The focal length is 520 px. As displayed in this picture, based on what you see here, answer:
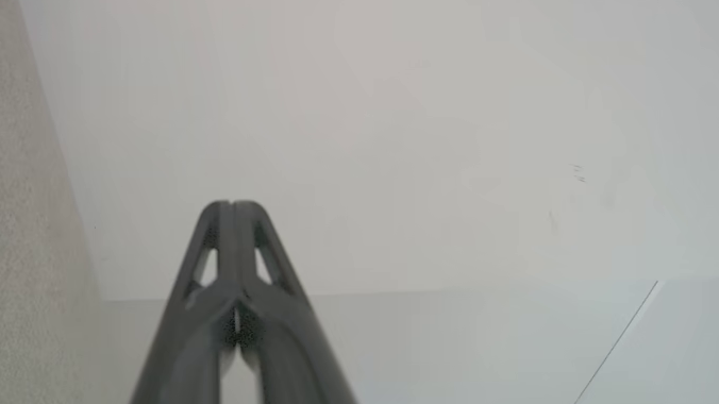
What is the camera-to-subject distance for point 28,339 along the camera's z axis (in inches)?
12.65

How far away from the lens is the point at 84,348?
46.1 centimetres

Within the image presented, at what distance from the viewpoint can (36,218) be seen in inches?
13.31

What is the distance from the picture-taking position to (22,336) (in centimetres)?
31.4

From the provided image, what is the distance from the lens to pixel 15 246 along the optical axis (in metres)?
0.301
